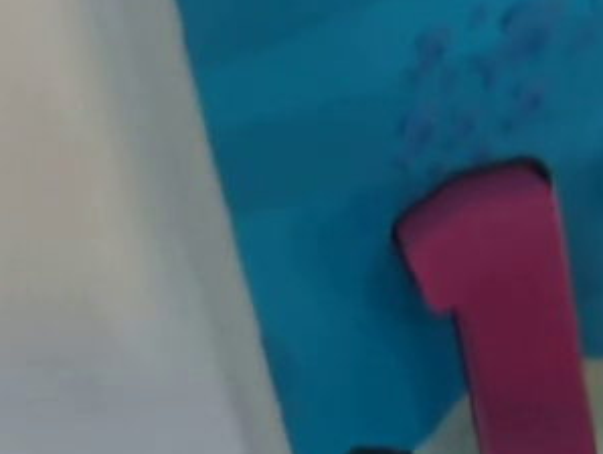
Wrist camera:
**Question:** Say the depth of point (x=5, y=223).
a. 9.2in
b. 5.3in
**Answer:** b

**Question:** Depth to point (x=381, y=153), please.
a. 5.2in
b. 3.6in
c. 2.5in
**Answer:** a

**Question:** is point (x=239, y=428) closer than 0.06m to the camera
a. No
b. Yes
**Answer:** a

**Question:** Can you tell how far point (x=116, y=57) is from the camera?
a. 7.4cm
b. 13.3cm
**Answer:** b

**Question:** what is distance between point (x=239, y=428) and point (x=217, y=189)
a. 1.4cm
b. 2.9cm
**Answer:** b

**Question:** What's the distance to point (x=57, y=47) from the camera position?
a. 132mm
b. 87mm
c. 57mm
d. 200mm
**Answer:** a

